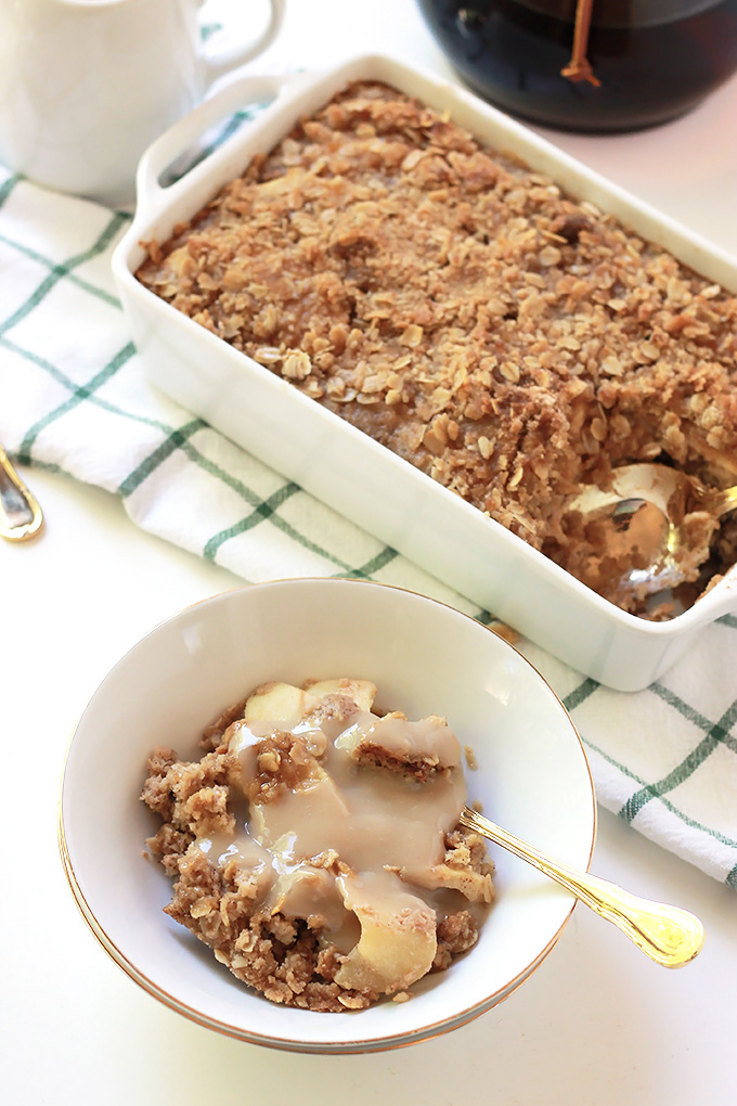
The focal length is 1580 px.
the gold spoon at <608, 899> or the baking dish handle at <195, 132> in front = gold spoon
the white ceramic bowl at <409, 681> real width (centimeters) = 14.4
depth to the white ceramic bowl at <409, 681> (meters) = 0.462
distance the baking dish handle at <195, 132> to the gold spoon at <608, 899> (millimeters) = 296
